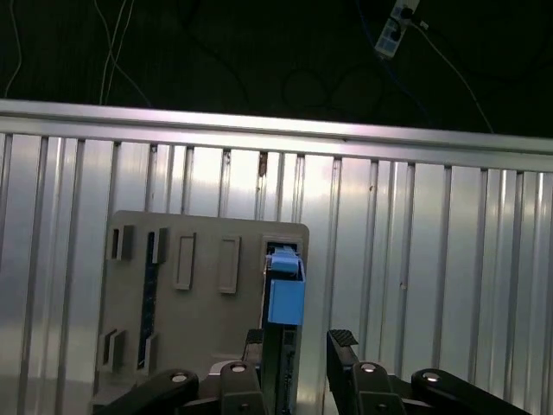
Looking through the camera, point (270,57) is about 120cm away.
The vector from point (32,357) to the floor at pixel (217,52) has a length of 111cm.
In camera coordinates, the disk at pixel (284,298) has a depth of 21cm.
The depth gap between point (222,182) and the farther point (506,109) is 82cm.
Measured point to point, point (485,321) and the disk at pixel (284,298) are 28cm apart.
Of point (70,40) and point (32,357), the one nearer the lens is point (32,357).
